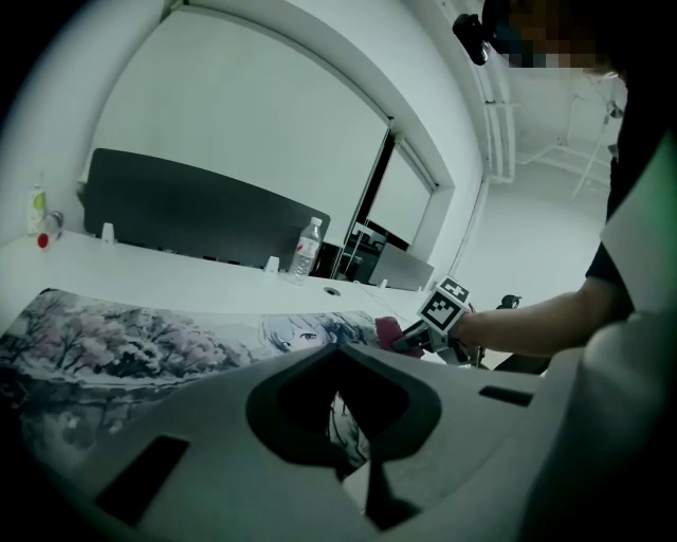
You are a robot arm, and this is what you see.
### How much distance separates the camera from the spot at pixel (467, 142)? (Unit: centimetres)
About 114.7 cm.

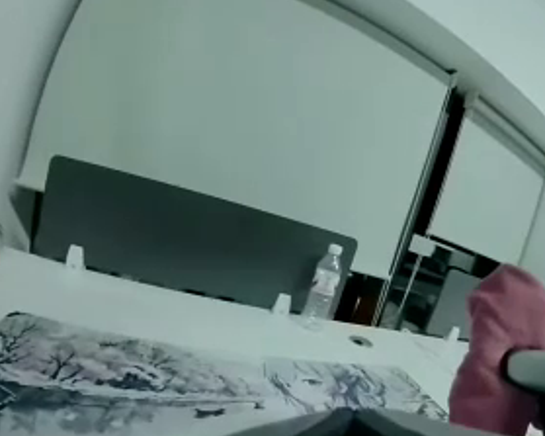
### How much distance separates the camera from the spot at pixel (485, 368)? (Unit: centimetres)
About 14.5 cm.

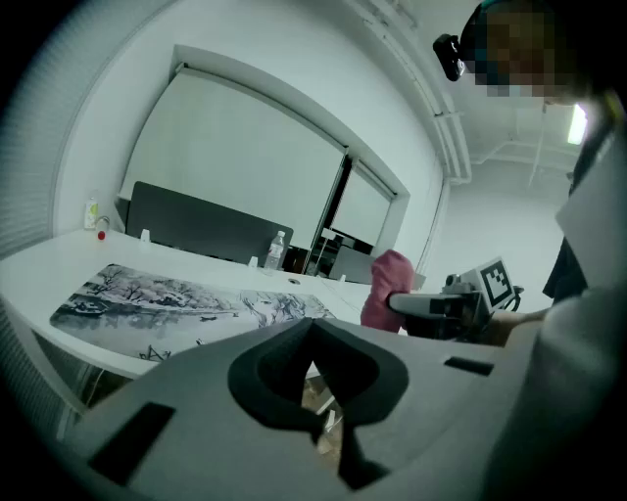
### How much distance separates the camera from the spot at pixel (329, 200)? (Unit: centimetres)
About 109.3 cm.

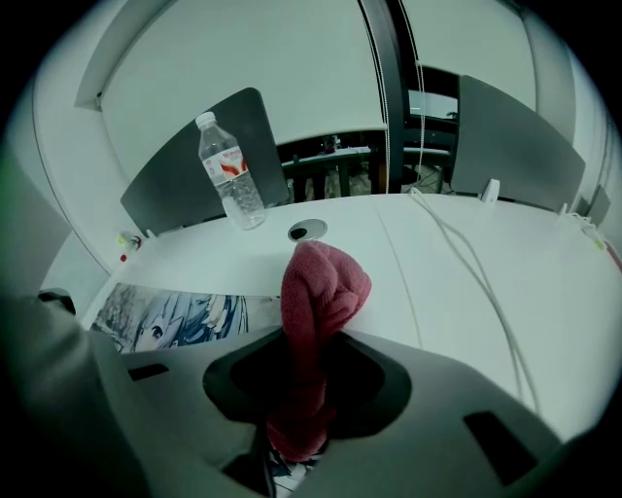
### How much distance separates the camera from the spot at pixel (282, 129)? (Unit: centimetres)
About 35.9 cm.

